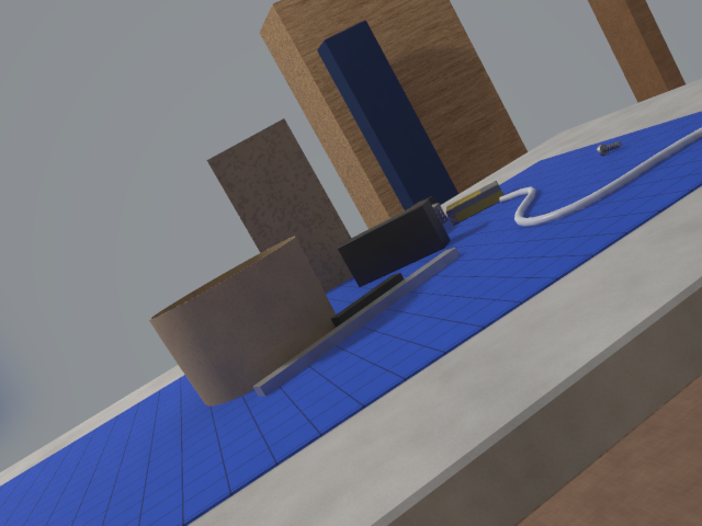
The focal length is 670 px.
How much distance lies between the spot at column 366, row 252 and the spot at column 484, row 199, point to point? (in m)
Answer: 0.130 m
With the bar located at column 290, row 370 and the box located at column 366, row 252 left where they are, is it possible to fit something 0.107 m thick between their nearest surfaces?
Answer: no
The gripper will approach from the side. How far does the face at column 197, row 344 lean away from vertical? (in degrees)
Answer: 2°
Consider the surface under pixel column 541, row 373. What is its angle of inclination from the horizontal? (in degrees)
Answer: 0°
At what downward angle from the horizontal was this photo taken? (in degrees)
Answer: 7°
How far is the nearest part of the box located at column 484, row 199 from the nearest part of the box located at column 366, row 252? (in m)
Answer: 0.068 m
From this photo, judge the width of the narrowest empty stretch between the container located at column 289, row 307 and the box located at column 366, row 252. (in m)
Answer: 0.071 m
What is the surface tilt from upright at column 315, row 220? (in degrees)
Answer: 0°
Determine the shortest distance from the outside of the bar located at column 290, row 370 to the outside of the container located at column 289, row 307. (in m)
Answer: 0.008 m
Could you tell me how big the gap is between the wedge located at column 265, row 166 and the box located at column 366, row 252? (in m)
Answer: 0.064 m
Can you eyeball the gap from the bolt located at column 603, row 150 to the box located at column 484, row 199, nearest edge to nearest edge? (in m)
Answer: 0.092 m
